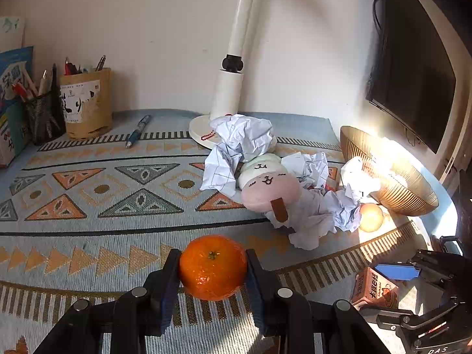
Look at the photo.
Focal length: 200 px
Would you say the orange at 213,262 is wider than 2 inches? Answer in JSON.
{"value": false}
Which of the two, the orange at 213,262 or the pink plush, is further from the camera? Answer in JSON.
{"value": "pink plush"}
